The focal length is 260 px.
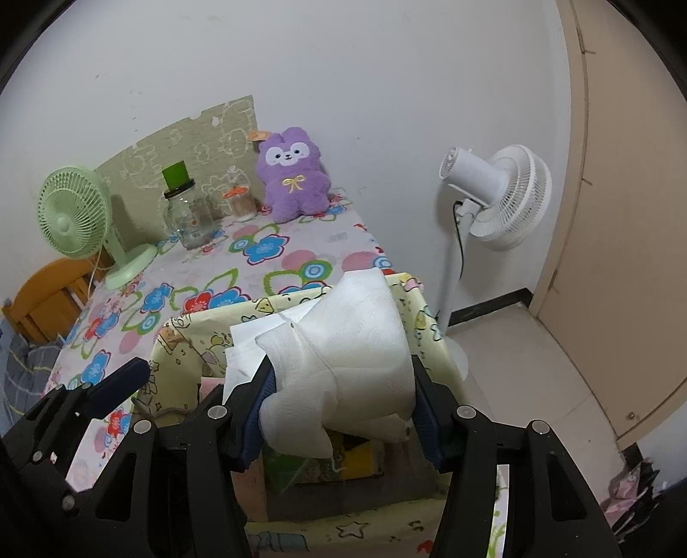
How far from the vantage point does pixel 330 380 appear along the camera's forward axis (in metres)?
0.09

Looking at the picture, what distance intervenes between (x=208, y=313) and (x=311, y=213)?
1.225ft

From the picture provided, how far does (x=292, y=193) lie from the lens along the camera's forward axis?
478 millimetres

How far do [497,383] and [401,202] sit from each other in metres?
0.79

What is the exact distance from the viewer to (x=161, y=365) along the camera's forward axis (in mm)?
157

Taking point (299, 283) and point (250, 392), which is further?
point (299, 283)

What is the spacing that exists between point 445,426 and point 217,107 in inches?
26.38

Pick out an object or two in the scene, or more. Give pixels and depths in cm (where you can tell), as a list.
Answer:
- box (193, 335): 18.0 cm
- white standing fan (498, 193): 50.2 cm
- door (623, 215)

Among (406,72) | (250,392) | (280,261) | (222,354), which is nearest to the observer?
(250,392)

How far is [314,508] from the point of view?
0.14m

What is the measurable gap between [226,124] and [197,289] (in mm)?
391

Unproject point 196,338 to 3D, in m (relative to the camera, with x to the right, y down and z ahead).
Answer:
(-0.112, 0.034, 0.181)

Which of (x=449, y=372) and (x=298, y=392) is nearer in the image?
(x=298, y=392)

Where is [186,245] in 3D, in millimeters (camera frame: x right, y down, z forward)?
(-331, -104, 491)

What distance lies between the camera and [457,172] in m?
0.49

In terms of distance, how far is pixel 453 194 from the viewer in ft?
2.31

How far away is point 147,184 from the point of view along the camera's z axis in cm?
49.7

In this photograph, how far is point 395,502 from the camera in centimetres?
13.4
